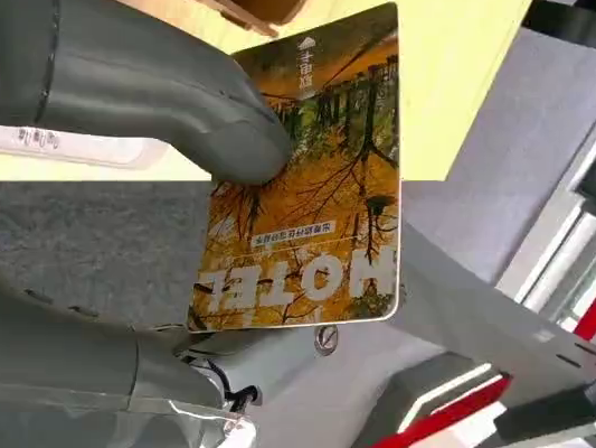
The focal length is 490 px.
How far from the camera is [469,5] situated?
0.49m

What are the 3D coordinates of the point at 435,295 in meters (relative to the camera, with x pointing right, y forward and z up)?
(0.346, 1.228, -0.179)

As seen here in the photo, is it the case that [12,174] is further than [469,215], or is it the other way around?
[469,215]

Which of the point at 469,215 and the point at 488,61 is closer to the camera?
the point at 488,61

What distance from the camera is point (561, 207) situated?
3132 millimetres

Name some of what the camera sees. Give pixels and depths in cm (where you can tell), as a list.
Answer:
- orange hotel card (321, 194)
- flat white sensor (64, 146): 29.0 cm

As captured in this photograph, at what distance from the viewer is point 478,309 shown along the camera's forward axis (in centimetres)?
116.3

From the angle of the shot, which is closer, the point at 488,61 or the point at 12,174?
the point at 12,174

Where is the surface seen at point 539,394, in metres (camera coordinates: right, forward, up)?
(0.511, 1.032, -0.361)

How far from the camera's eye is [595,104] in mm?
2745

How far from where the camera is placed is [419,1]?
445mm

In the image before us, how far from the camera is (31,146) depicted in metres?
0.28

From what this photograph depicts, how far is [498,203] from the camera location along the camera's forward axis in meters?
2.67

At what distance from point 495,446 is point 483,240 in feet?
6.57

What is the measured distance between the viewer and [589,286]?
343.1 centimetres

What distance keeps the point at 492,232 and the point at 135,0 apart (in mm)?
2850

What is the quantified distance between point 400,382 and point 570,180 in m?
1.65

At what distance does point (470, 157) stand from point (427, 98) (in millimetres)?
1829
